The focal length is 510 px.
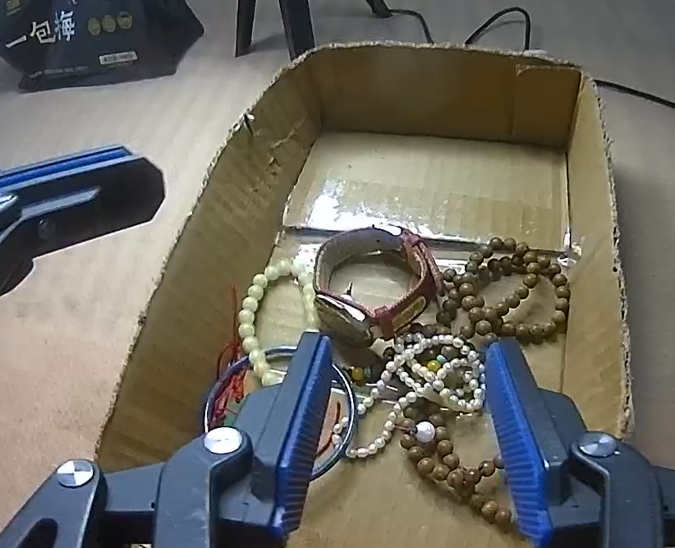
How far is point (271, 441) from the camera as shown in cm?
8.6

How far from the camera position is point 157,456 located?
0.20 meters

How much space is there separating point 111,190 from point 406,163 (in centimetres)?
19.5

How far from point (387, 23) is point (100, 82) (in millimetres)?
276

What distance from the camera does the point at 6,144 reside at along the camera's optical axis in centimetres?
41.3

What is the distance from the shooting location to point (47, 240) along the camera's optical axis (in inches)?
4.22

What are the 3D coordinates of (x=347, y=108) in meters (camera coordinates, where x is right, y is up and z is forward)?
(0.005, 0.101, 0.297)

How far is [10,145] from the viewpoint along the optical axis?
1.345 ft

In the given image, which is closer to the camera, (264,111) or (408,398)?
(408,398)

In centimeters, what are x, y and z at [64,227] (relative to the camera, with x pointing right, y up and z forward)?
(-6.7, 0.9, 11.0)

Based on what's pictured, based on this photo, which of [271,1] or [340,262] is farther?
[271,1]

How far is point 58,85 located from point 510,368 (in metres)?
0.52

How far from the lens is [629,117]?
0.922 feet

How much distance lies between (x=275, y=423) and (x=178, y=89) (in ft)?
1.21

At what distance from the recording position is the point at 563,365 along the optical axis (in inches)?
8.22

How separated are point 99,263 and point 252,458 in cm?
26.6

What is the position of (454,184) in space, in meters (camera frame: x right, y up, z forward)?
(0.064, 0.049, 0.270)

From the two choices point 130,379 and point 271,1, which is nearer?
point 130,379

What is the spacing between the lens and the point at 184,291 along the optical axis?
0.22 metres

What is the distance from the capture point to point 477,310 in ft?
0.69

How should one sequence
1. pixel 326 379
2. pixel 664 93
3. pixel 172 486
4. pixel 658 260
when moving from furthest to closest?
1. pixel 664 93
2. pixel 658 260
3. pixel 326 379
4. pixel 172 486

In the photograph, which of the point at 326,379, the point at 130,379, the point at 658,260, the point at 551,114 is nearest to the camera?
the point at 326,379

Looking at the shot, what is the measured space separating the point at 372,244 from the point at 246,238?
65 millimetres
